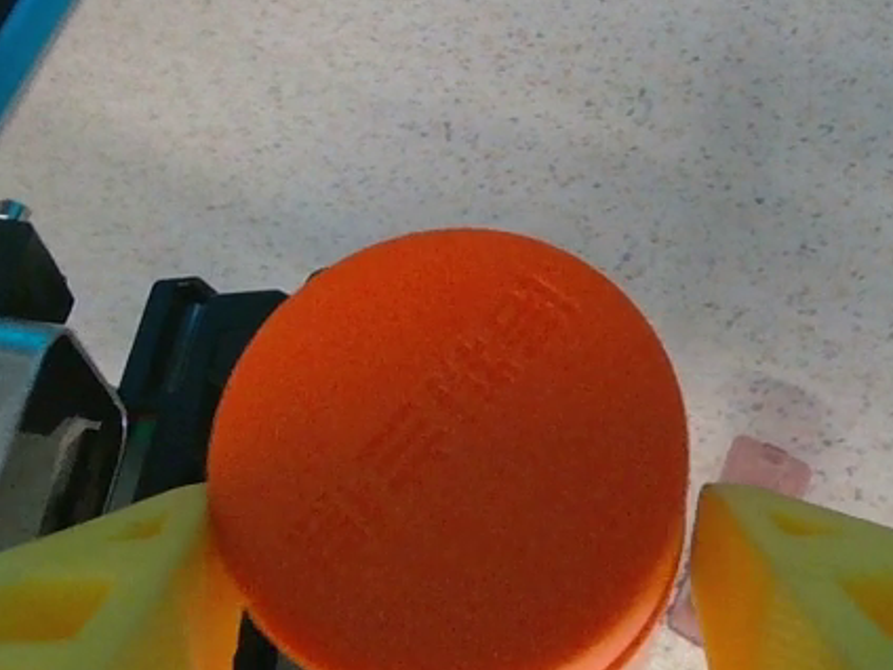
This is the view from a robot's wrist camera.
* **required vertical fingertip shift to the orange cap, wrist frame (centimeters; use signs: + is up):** +1.5
